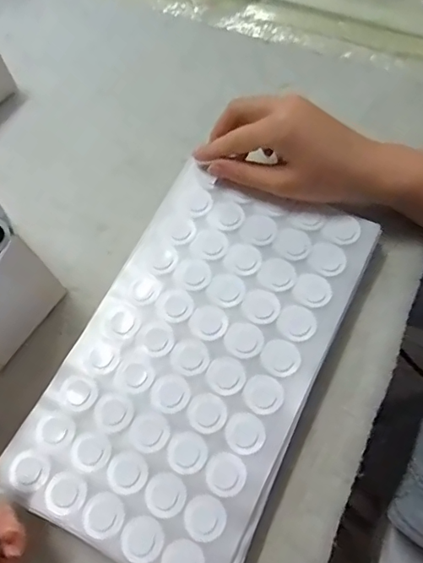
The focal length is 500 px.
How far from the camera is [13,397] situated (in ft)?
1.229

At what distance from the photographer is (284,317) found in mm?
364

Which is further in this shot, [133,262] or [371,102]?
[371,102]

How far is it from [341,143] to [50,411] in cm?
28.2

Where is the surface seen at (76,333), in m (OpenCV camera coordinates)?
(-0.109, 0.042, 0.401)

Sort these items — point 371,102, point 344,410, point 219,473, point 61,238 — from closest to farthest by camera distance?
1. point 219,473
2. point 344,410
3. point 61,238
4. point 371,102

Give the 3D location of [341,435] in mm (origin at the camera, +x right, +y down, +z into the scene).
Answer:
(94, 111, 357)

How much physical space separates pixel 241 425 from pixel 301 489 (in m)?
0.063

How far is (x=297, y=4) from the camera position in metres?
0.535

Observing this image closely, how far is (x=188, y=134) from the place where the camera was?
0.476 metres

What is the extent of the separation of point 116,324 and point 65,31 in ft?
1.181

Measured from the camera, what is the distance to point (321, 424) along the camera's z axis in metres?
0.361

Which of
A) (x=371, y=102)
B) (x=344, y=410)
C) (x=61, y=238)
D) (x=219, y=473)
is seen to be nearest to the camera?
(x=219, y=473)

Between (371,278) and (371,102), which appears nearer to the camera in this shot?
(371,278)

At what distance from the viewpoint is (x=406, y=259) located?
1.337 feet

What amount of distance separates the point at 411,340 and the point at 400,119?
28.1cm

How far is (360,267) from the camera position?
377 mm

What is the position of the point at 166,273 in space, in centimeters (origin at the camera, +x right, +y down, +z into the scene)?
(-3.4, -0.6, 38.1)

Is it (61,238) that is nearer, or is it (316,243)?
(316,243)

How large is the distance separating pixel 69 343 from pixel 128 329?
0.218ft

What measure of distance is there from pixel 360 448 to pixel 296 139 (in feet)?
0.741

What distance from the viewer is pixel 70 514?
12.38 inches

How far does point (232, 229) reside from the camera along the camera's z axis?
396 millimetres
